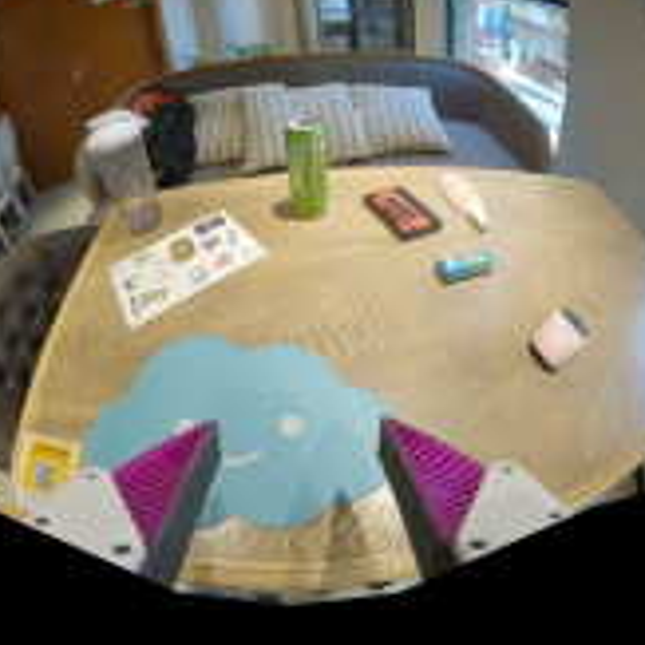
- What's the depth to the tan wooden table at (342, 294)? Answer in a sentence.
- The tan wooden table at (342, 294) has a depth from the camera of 42.5 centimetres.
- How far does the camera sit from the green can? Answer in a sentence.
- The green can is at a depth of 45.6 centimetres.
